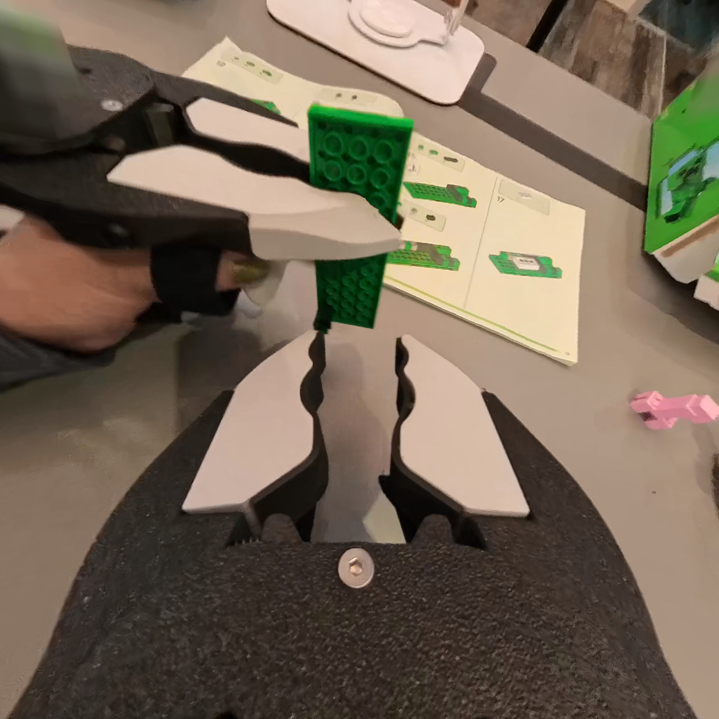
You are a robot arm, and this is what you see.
If I'm looking through this camera, how far away is the spot at (566, 343)?
0.241 m
Q: distance between the spot at (642, 548) and the spot at (579, 33)?
3.260 m
Tell me how far into the scene the spot at (642, 548) sits, measured from the camera.
0.199 m
is the spot at (579, 33) nearer to camera compared to the spot at (628, 412)
(yes/no)
no
Which is further off, the spot at (73, 175) or the spot at (457, 279)?
the spot at (457, 279)
